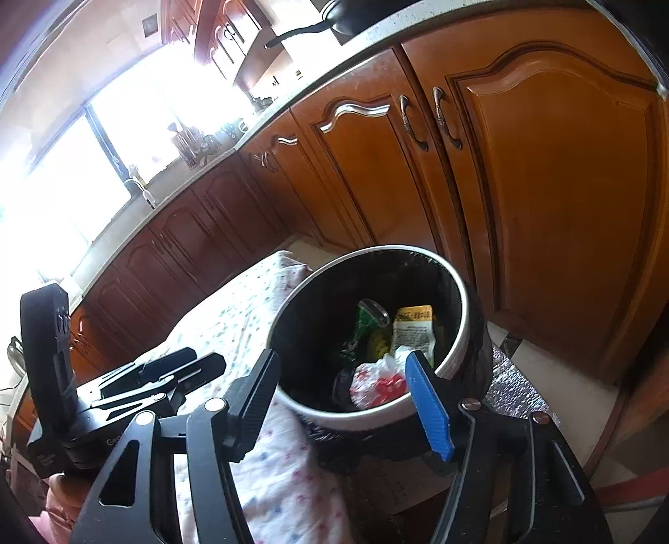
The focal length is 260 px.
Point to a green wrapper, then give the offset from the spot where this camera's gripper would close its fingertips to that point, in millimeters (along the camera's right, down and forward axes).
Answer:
(368, 324), offset (33, 8, 171)

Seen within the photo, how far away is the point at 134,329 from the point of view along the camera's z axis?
131.2 cm

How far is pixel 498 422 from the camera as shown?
6.7 centimetres

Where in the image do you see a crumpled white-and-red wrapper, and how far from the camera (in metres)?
[378,384], 0.208 metres

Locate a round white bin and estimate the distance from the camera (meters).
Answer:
(458, 351), 0.164 meters

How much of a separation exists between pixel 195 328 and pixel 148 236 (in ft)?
4.101

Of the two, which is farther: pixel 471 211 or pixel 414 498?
pixel 471 211

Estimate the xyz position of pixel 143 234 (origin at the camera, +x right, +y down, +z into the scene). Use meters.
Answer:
(-1.192, -0.321, 1.202)

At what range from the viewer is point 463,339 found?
0.168 meters

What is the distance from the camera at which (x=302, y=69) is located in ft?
2.743

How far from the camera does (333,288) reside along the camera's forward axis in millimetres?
318

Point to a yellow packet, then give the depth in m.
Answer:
(412, 329), 0.264 m

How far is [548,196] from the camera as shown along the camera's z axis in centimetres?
27.5

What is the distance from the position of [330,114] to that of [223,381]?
60.4 centimetres

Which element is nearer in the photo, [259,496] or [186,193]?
[259,496]

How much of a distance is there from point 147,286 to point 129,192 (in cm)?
88.4

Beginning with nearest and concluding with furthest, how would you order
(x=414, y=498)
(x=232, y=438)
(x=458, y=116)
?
(x=232, y=438) → (x=414, y=498) → (x=458, y=116)

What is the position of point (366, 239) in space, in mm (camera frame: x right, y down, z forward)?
(94, -167, 896)

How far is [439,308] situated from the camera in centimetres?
26.7

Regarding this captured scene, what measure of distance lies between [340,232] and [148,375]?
0.936m

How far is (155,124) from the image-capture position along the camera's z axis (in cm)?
140.1
